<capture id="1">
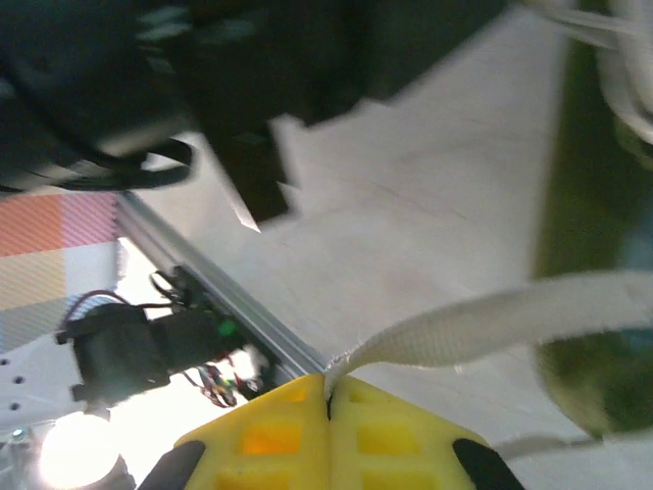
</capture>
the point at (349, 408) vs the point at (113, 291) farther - The point at (113, 291)
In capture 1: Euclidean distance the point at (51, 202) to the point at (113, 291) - 18.4 centimeters
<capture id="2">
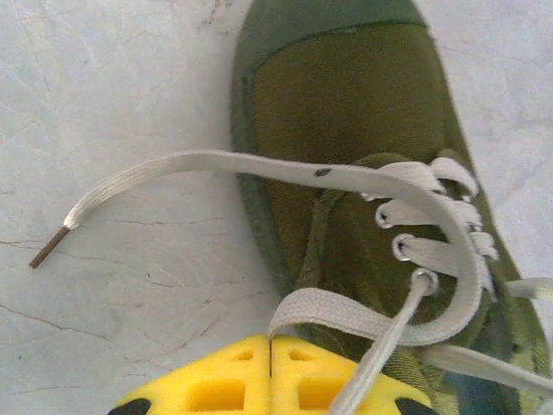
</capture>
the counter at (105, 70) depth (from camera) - 14.7 centimeters
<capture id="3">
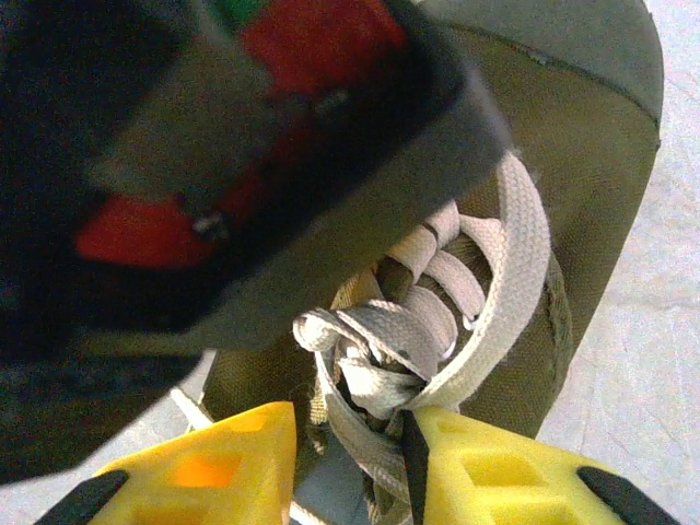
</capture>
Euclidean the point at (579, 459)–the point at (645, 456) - 12.5 centimeters
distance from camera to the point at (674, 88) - 16.9 centimeters
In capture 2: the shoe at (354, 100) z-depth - 13.2 centimeters
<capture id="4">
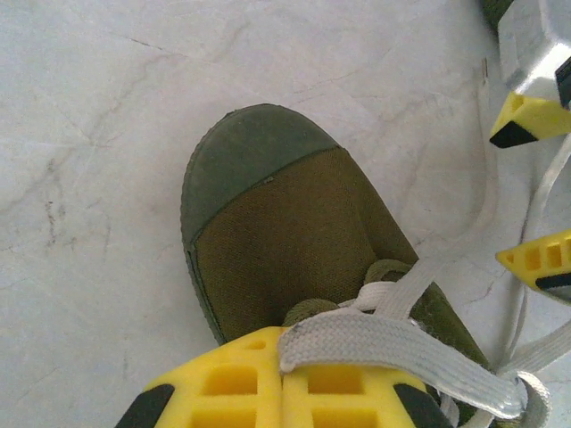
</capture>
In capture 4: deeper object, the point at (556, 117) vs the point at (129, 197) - The point at (556, 117)
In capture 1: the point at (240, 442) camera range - 6.7 centimeters
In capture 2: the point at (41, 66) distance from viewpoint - 13.8 centimeters
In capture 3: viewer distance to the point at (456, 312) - 9.8 centimeters
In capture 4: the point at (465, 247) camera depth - 21.9 centimeters
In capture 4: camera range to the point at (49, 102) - 17.7 centimeters
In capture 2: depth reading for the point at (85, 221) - 13.8 centimeters
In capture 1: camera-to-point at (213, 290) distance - 44.6 centimeters
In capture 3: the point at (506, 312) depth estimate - 7.2 centimeters
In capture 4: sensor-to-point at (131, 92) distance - 19.0 centimeters
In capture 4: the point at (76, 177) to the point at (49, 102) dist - 4.3 centimeters
